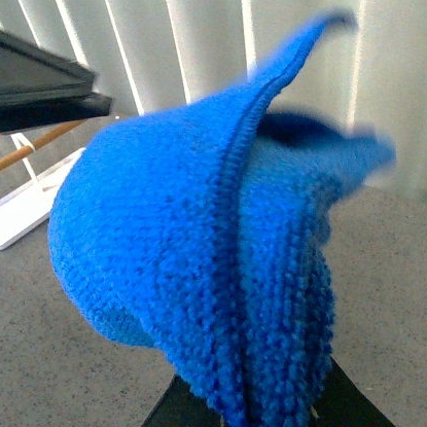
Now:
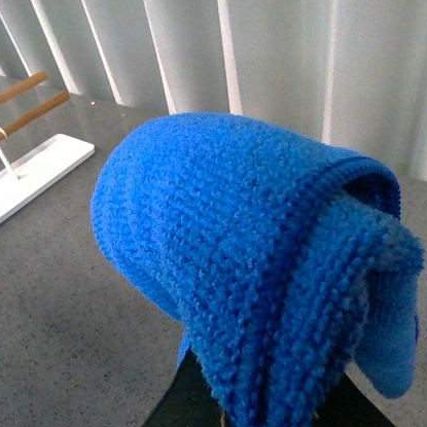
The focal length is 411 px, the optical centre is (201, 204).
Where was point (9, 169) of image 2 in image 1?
[35, 180]
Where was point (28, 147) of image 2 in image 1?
[54, 160]
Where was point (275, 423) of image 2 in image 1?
on the gripper
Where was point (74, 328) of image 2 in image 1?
[93, 342]
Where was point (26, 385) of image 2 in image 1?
[45, 396]
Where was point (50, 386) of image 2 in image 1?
[68, 399]
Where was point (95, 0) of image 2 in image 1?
[124, 20]
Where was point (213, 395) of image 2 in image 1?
on the gripper
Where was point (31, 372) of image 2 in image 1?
[50, 384]
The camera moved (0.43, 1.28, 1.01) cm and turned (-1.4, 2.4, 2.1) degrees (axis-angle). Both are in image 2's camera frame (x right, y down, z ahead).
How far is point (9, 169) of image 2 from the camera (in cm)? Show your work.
Match in image 1: (35, 180)
Lens distortion: small
Without the rotation = (35, 180) rotated by (1.4, -2.4, -2.1) degrees = (13, 176)
Shift in y = 176 - 169 = 7 px, too small to triangulate
Estimated depth ≈ 67.3 cm
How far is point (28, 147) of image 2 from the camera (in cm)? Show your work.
Match in image 1: (54, 160)
Lens distortion: small
Without the rotation = (54, 160) rotated by (1.4, -2.4, -2.1) degrees = (32, 155)
Shift in y = 155 - 147 = 8 px, too small to triangulate
Estimated depth ≈ 78.0 cm
